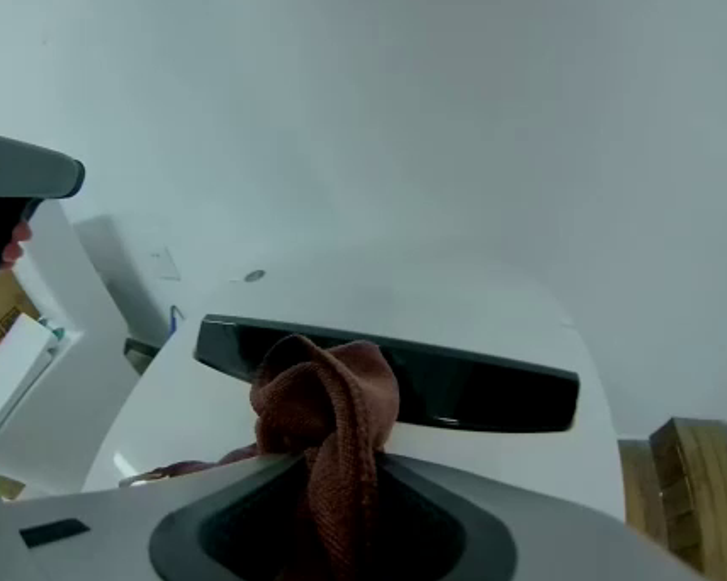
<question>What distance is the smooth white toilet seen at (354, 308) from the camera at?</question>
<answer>19.0cm</answer>
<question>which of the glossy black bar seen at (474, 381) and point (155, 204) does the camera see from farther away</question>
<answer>Point (155, 204)</answer>
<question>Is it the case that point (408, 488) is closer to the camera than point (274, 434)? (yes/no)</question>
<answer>Yes</answer>
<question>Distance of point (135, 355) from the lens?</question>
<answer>81.0cm</answer>
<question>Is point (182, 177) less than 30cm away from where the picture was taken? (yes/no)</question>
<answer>No</answer>
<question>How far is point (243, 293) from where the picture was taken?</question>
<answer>22.0cm</answer>
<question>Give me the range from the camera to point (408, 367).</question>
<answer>15.5cm</answer>
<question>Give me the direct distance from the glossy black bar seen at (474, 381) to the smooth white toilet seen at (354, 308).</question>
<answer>9.7cm</answer>
